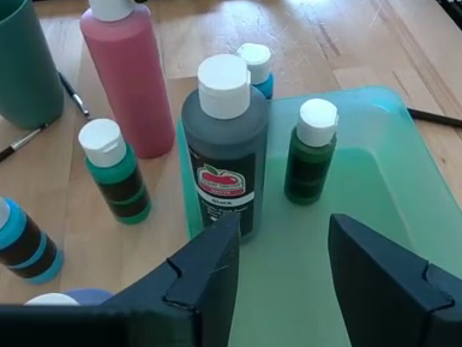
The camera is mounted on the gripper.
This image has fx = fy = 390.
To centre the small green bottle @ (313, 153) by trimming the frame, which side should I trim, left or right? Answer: Left
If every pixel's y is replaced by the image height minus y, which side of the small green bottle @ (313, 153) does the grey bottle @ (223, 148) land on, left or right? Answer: Left
